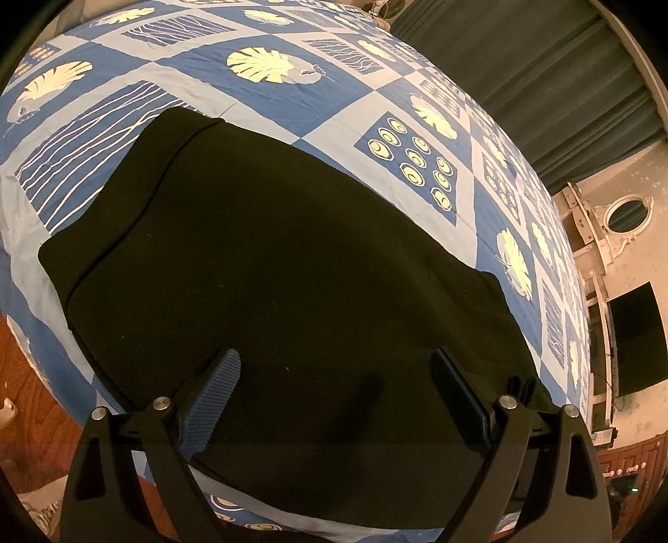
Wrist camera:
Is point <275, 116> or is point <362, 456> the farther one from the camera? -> point <275, 116>
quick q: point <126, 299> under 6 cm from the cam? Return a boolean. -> false
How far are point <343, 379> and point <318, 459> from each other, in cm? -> 4.6 cm
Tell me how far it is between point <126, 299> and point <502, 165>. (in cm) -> 83.1 cm
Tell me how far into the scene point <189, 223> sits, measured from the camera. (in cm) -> 11.5 cm
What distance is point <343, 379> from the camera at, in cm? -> 12.6 cm
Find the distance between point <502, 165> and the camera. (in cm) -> 57.2 cm
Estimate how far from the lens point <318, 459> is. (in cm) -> 10.6 cm
